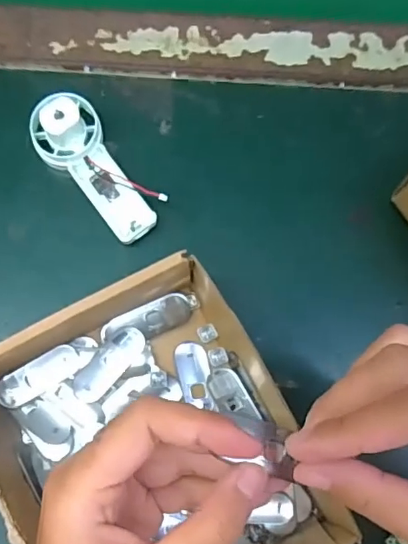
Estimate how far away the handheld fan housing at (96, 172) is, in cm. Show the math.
Edges: (44, 97), (134, 243)
Actual size: about 9.7 cm
Apparent size = sqrt((134 - 44)^2 + (243 - 97)^2) = 172 px
Focal length: about 530 px
Depth = focal length * actual size / apparent size = 530 * 9.7 / 172 = 29.9 cm
